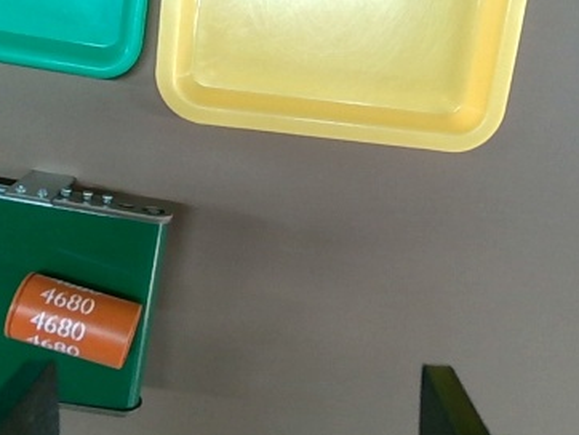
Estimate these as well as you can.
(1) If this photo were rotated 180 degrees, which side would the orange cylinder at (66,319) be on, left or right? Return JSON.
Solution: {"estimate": "right"}
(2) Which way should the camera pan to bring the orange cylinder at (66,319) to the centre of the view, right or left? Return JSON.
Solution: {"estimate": "left"}
